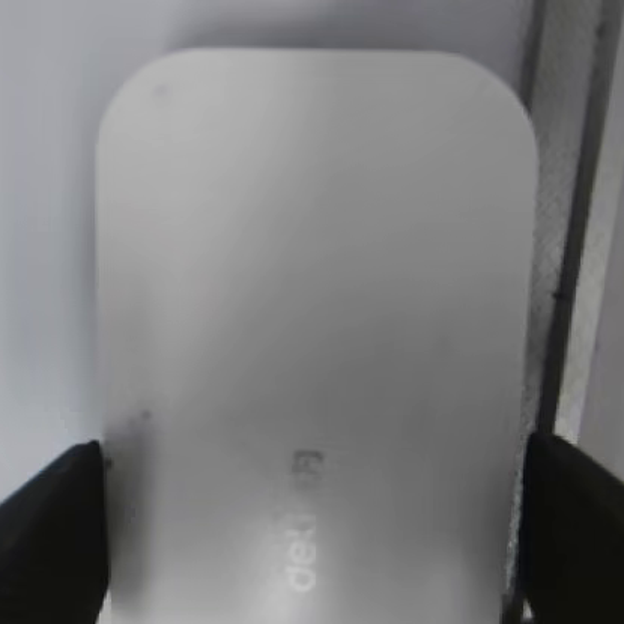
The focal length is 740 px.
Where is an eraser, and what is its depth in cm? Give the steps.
Pixel: (316, 331)
Endpoints: (102, 385), (522, 385)
Size in pixels = 522 - 102 = 420 px
Real size ≈ 6.3 cm
Distance = focal length · real size / size in pixels = 740 · 6.3 / 420 = 11.1 cm
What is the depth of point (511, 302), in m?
0.109
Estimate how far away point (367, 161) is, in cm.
10.6
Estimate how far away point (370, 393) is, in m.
0.111
